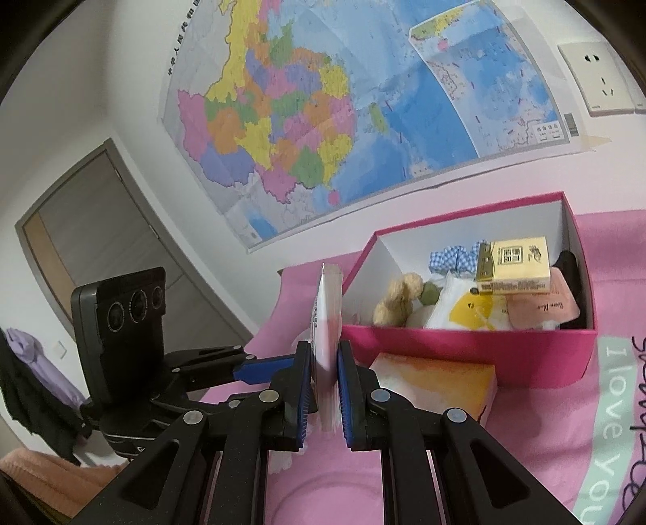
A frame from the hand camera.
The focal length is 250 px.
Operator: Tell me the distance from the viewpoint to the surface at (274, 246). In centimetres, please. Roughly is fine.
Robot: That's 71 centimetres.
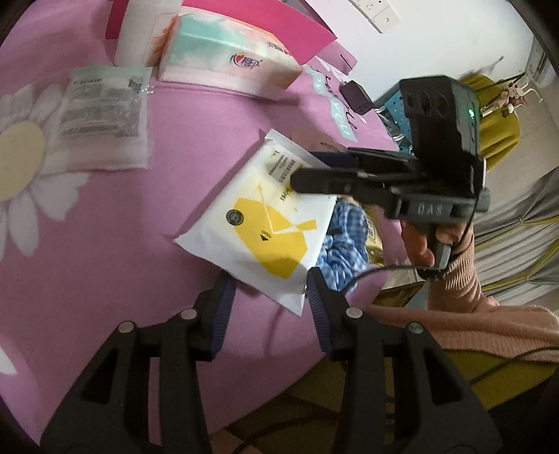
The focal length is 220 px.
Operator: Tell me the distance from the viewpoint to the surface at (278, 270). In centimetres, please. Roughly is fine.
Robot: That's 12 centimetres.
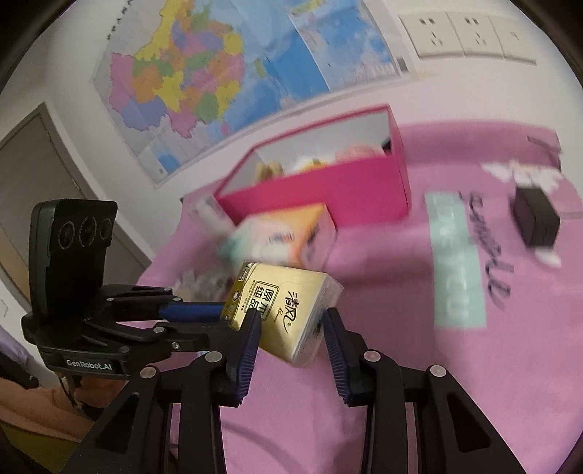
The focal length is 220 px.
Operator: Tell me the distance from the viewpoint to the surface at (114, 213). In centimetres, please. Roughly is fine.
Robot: That's 14 centimetres.
